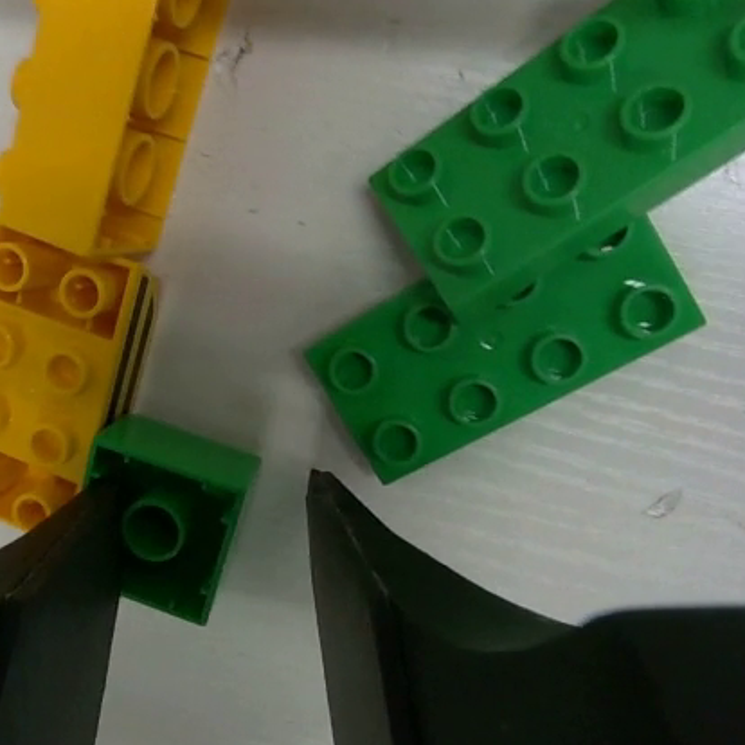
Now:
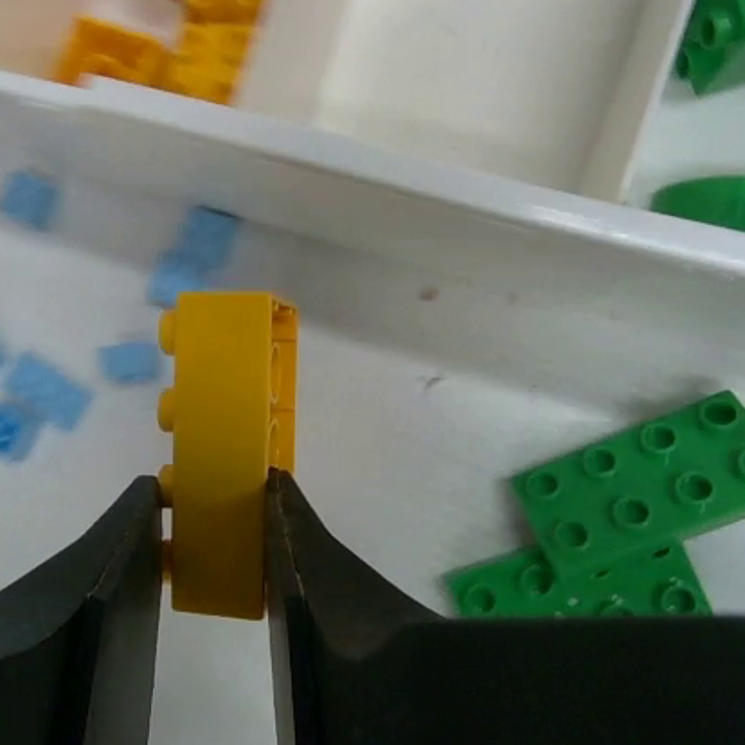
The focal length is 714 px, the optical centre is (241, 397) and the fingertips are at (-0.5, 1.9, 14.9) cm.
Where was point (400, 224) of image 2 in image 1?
out of view
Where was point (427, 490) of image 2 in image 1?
[260, 228]
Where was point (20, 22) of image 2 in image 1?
out of view
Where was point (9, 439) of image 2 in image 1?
out of view
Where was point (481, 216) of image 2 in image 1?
out of view
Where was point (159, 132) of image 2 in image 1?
out of view
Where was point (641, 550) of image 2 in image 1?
[577, 241]
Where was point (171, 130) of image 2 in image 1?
out of view
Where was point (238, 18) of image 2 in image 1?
out of view
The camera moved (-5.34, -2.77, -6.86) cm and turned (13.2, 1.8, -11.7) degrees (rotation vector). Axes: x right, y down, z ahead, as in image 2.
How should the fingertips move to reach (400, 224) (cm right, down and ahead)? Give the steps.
Same point in image 1: out of view, so can't triangulate
Estimated depth ~ 16.5 cm
Right of the camera = (x - centre x) * depth / focal length = (400 - 241) * 16.5 / 714 = 3.7 cm
Down from the camera = (y - centre y) * depth / focal length = (224 - 397) * 16.5 / 714 = -4.0 cm
From the fingertips = (right, down, depth) - fingertips = (3.7, -4.0, 16.5) - (-0.5, 1.9, 14.9) = (4.2, -5.9, 1.6) cm
Would the fingertips close on that exact spot? no
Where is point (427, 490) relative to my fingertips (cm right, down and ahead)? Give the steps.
Same point in image 1: (260, 228)
Lens distortion: small
With the camera's turn undone = (260, 228) rotated by (-13.2, -1.8, 11.7) degrees = (254, 399)
Parallax in x = 254 - 427 = -173 px
Pixels from centre = 254 - 241 = 13 px
Depth = (focal length * move right - pixels from centre * move ahead) / parallax = (714 * (-5.34) - 13 * (-6.86)) / (-173) = (-3812.76 - (-89.18)) / (-173) = -3723.58 / (-173) = 21.5 cm
Right of the camera = (x - centre x) * depth / focal length = (427 - 241) * 21.5 / 714 = 5.6 cm
Down from the camera = (y - centre y) * depth / focal length = (490 - 397) * 21.5 / 714 = 2.8 cm
From the fingertips = (right, down, depth) - fingertips = (5.6, 2.8, 21.5) - (-0.5, 1.9, 14.9) = (6.1, 0.9, 6.6) cm
Would the fingertips close on that exact spot? no
